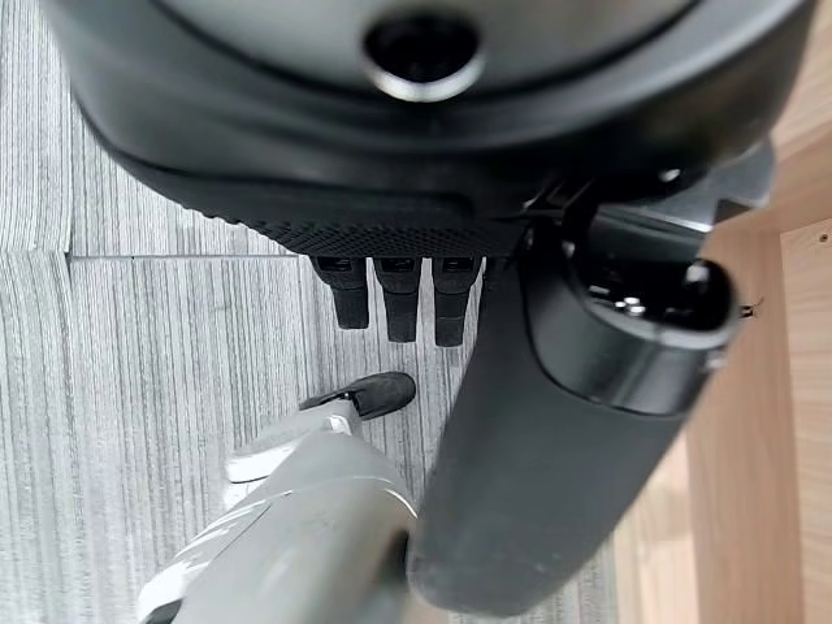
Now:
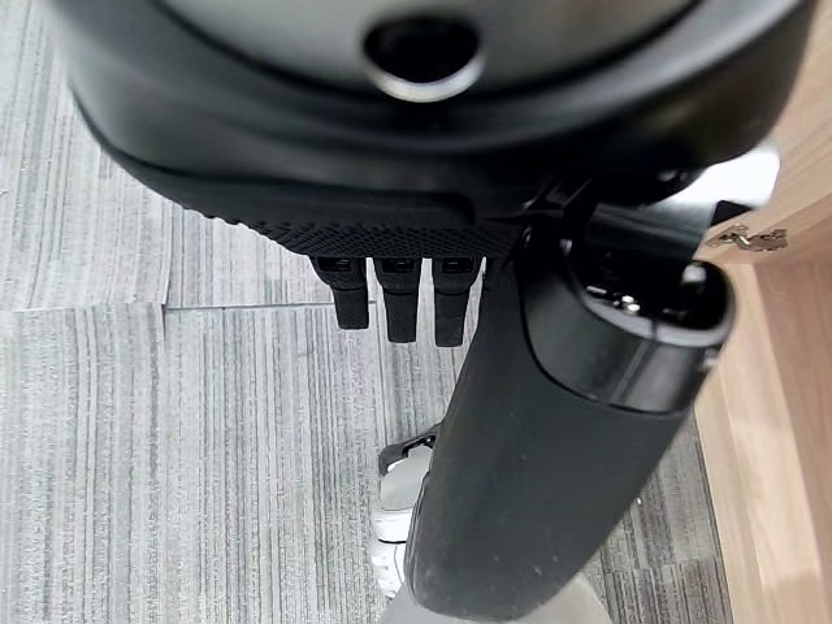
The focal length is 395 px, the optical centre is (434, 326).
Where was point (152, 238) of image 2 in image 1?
[51, 178]
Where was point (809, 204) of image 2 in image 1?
hidden
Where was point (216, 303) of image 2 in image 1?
[124, 252]
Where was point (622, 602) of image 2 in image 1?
hidden
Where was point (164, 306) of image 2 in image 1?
[68, 254]
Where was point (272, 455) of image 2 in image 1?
[192, 408]
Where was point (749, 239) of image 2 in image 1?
hidden
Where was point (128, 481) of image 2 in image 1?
[45, 432]
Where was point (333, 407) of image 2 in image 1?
[254, 362]
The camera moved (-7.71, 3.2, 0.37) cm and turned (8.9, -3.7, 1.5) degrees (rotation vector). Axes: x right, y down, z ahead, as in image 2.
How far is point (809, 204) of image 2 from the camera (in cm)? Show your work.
Same point in image 1: hidden, so can't triangulate
Depth ≈ 44.5 cm
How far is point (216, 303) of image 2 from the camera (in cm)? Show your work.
Same point in image 1: (124, 252)
Lens distortion: small
Without the rotation = (124, 252) rotated by (-8.9, 3.7, -1.5) degrees = (166, 323)
Parallax in x = 166 - 216 = -50 px
Pixels from centre = 166 - 434 = -268 px
Depth = (focal length · move right - pixels from centre · move ahead) / parallax = (395 · (-7.71) - (-268) · 0.37) / (-50) = (-3045.45 - (-99.16)) / (-50) = -2946.29 / (-50) = 58.9 cm
